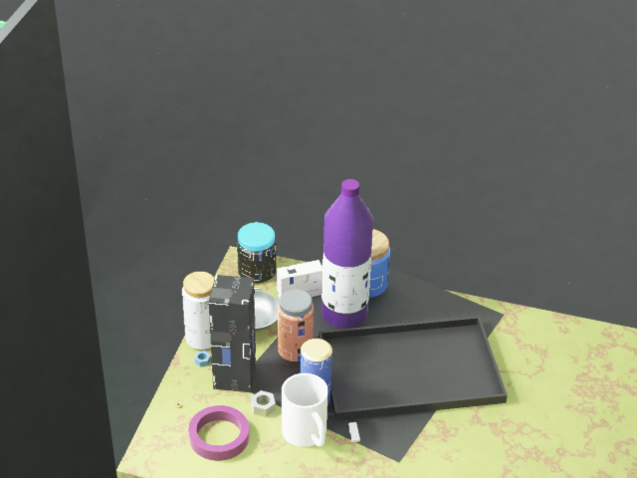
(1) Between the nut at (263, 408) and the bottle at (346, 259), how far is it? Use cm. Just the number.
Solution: 30
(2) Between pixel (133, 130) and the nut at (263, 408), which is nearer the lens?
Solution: nut at (263, 408)
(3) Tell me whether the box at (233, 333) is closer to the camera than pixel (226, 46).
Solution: Yes
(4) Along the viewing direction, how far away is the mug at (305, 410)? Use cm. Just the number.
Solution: 215
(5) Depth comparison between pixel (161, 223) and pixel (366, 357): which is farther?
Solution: pixel (161, 223)
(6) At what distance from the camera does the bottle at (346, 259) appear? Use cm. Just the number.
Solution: 231
